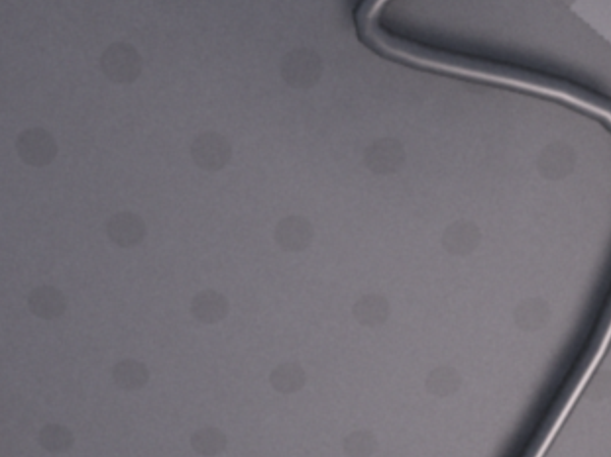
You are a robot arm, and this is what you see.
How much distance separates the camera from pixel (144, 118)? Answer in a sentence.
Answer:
Pixel (144, 118) appears at a camera distance of 19.0 centimeters.
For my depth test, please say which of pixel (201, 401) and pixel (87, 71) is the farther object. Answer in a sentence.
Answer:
Between pixel (87, 71) and pixel (201, 401), the one that lies farther from the camera is pixel (201, 401).
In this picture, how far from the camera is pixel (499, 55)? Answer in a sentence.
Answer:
The picture puts pixel (499, 55) at a depth of 18.8 centimeters.
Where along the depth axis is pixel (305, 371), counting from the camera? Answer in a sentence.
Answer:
In camera coordinates, pixel (305, 371) has a depth of 21.3 centimeters.
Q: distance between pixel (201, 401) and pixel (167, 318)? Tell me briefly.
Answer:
Straight-line distance, pixel (201, 401) to pixel (167, 318): 2.2 centimeters.
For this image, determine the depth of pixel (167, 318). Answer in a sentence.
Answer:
Pixel (167, 318) appears at a camera distance of 20.7 centimeters.
